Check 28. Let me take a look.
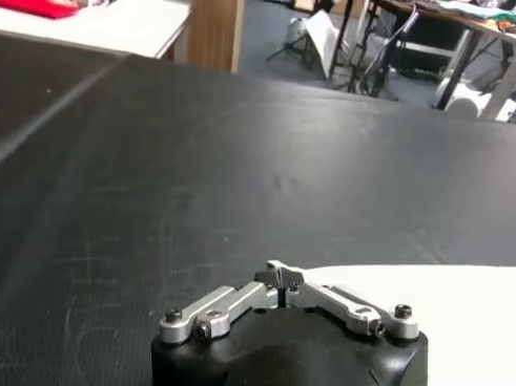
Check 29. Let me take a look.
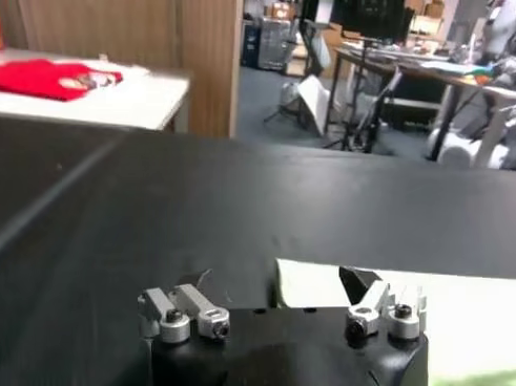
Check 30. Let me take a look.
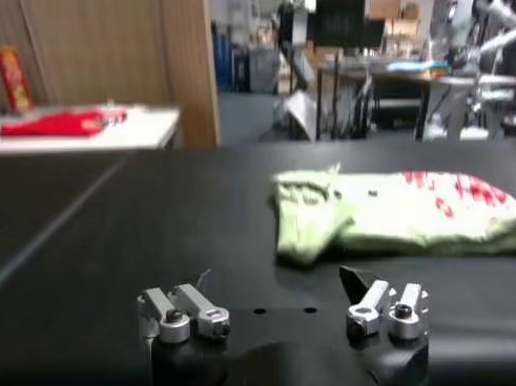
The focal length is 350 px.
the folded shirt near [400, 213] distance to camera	40 centimetres
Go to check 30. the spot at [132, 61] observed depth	143 centimetres
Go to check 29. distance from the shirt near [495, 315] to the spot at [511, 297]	4 centimetres
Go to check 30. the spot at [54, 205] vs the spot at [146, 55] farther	the spot at [146, 55]
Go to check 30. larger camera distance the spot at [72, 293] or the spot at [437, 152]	the spot at [437, 152]
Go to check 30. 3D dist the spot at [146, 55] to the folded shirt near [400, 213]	135 centimetres
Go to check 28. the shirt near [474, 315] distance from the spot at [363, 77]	211 centimetres
